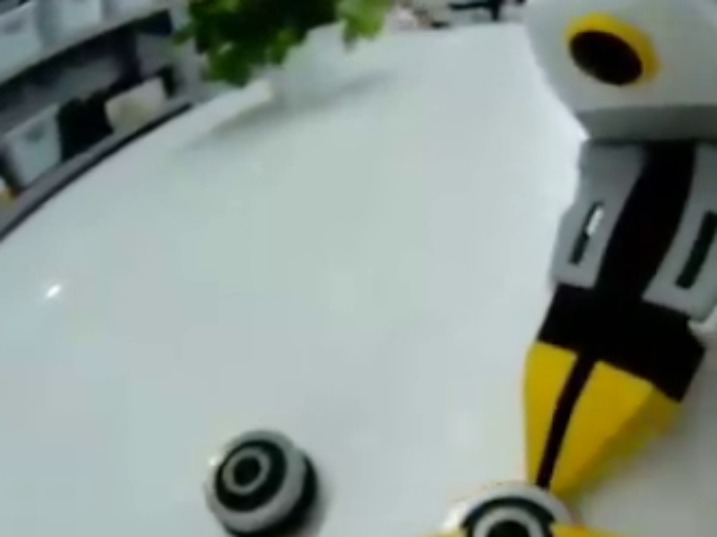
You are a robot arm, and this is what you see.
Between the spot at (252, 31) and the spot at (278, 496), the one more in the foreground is the spot at (278, 496).
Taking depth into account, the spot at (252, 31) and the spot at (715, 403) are 750 mm apart.
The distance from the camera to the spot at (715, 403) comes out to 134 mm.
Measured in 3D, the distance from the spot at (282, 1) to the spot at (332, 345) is 613 mm.
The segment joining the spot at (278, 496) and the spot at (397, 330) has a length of 105 mm.
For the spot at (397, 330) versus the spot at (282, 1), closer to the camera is the spot at (397, 330).
